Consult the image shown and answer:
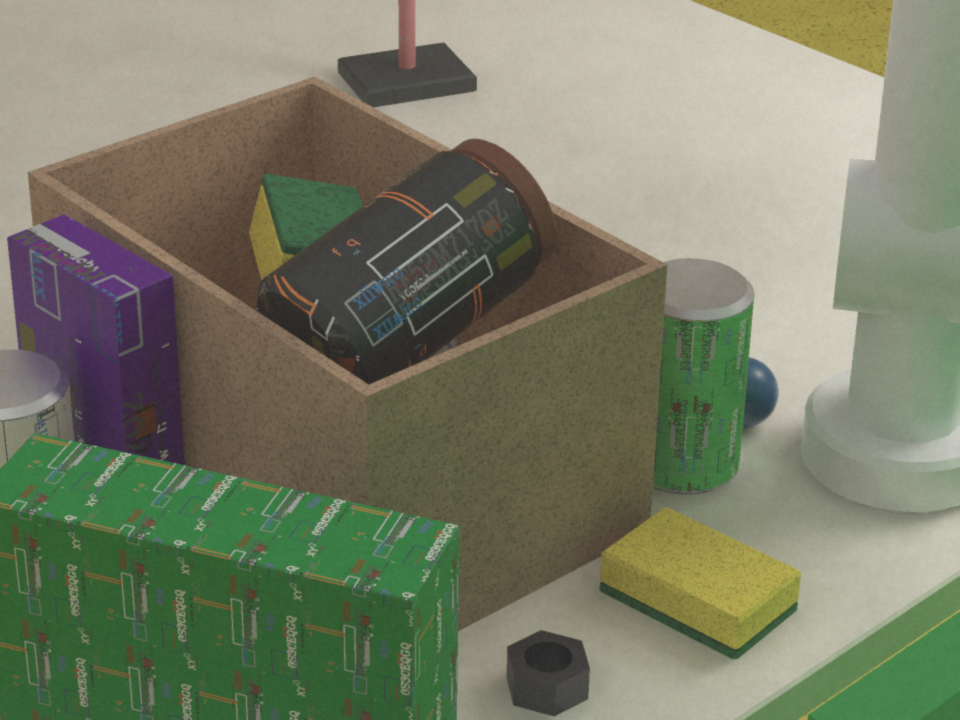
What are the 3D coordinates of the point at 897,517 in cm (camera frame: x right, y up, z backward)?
(23.5, -8.9, -131.7)

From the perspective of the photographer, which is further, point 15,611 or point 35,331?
point 35,331

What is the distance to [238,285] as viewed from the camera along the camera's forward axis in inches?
56.03

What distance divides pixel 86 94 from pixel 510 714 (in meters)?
0.782

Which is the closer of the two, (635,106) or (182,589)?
(182,589)

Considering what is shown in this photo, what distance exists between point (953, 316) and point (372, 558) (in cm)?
41.7

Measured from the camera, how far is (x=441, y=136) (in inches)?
67.79

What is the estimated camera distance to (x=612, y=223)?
5.283 feet

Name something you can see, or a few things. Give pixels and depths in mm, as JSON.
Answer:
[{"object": "nut", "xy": [547, 673], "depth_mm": 1162}, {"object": "jar", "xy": [415, 262], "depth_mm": 1160}]

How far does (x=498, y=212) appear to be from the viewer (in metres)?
1.185

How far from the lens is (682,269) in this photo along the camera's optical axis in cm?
130.7

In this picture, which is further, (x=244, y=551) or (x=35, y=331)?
(x=35, y=331)

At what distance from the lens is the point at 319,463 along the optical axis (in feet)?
3.789

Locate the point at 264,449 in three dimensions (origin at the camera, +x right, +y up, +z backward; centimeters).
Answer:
(-11.0, -4.6, -119.3)

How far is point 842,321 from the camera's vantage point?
1501 mm

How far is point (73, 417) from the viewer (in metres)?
1.250

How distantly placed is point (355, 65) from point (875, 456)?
643 millimetres

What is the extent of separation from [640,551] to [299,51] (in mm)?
735
